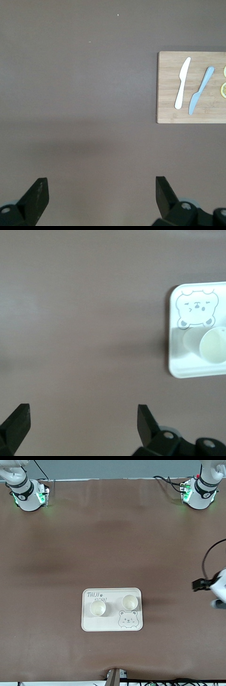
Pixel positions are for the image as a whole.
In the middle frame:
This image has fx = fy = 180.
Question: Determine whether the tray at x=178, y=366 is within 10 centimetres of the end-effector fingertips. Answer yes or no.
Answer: No

